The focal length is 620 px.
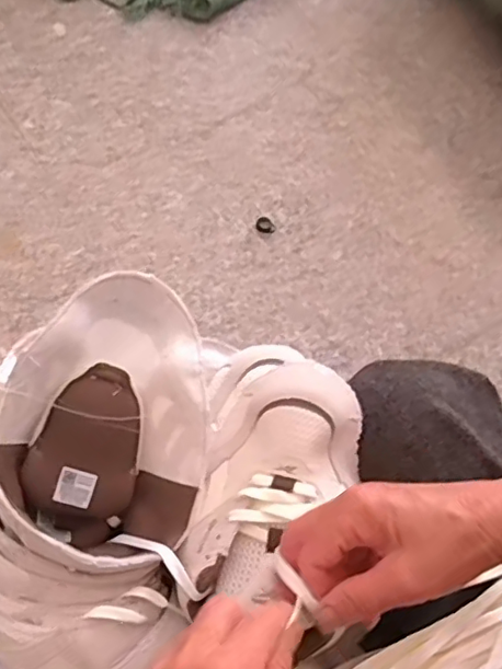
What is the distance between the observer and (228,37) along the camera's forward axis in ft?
4.321

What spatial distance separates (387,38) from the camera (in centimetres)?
133.3

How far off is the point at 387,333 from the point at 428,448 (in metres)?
0.580

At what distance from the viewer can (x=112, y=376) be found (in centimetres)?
43.6

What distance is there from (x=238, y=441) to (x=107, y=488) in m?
0.102

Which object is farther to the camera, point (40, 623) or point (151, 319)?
point (151, 319)

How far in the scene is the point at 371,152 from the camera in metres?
1.182

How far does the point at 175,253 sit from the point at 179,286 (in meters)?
0.065

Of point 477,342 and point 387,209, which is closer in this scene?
point 477,342

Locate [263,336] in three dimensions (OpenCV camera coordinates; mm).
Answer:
(17, 12, 990)

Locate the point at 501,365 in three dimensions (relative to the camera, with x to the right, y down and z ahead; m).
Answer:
(0.369, 0.056, 0.969)

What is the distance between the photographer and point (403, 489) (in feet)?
1.067

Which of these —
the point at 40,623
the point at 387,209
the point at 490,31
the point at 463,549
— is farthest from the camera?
the point at 490,31

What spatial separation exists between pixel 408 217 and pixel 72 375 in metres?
0.812

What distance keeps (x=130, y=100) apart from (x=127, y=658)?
1.063 m

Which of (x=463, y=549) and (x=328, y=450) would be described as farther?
(x=328, y=450)

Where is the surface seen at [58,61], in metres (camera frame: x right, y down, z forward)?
(-0.369, -0.498, 1.275)

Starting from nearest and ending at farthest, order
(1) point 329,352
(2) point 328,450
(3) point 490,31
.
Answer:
(2) point 328,450 < (1) point 329,352 < (3) point 490,31

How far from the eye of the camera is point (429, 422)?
1.438 ft

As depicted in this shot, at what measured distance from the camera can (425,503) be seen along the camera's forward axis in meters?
0.316

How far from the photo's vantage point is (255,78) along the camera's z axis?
50.44 inches

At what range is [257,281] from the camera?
104.2cm

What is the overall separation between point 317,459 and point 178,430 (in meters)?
0.101
